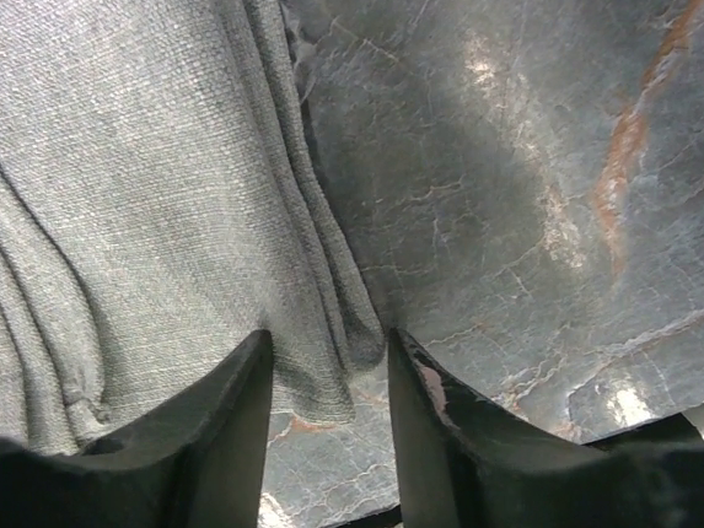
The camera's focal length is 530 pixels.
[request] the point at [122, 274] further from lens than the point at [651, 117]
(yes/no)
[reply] Yes
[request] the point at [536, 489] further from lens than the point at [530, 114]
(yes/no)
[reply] No
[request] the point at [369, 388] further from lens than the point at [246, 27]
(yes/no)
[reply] Yes
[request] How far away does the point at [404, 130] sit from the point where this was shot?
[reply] Approx. 0.131 meters
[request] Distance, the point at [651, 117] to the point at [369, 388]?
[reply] Approx. 0.102 meters
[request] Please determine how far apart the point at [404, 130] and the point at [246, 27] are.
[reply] Approx. 0.044 meters
